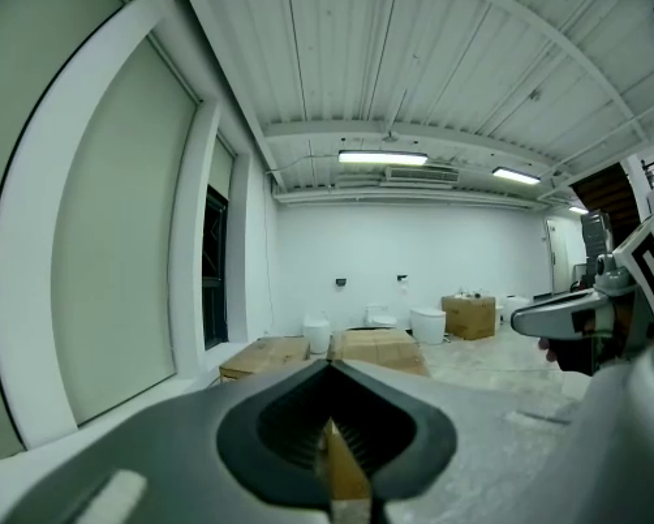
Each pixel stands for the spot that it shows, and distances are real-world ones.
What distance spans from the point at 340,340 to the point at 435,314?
6.838 ft

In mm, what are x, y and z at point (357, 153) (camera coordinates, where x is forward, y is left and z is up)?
(2078, -354, 1252)

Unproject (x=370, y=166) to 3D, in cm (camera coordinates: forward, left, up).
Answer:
(282.2, -67.5, 147.8)

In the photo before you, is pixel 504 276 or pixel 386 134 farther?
pixel 504 276

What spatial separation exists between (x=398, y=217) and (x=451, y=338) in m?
2.180

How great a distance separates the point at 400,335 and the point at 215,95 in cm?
224.9

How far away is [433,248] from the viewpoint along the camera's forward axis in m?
3.240

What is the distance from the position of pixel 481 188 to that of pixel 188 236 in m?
4.587

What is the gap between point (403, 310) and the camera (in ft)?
10.174

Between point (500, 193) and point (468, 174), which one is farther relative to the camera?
point (500, 193)

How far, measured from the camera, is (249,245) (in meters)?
1.970

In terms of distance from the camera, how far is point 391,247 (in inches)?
127.75

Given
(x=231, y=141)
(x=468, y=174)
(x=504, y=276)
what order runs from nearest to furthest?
(x=231, y=141)
(x=468, y=174)
(x=504, y=276)

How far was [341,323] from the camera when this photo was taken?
120.59 inches

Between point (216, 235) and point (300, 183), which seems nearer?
point (216, 235)

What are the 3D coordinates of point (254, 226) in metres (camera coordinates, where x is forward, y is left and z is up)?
(2.160, 0.830, 0.413)

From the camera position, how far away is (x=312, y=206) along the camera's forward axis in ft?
10.904

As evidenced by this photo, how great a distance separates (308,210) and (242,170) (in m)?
1.476

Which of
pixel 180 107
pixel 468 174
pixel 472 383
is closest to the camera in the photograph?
pixel 180 107

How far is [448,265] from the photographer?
10.491 ft

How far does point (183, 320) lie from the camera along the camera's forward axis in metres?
1.018

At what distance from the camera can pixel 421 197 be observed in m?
3.089

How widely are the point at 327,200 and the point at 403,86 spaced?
2166mm
